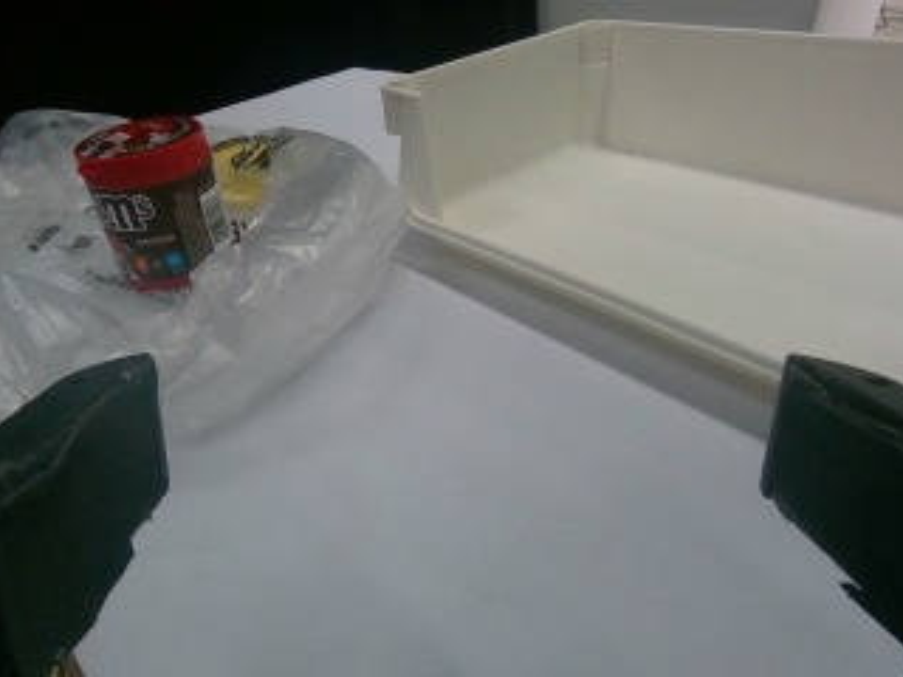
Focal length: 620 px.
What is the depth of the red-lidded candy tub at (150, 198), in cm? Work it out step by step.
Real size ≈ 5.9 cm
Edge pixels: (103, 224), (214, 182)
Size in the image = sqrt((214 - 103)^2 + (224 - 182)^2) = 119 px
Depth = focal length * real size / size in the image = 620 * 5.9 / 119 = 30.7 cm
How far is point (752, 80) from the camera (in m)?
0.348
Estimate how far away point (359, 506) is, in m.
0.203
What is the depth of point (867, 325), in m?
0.245
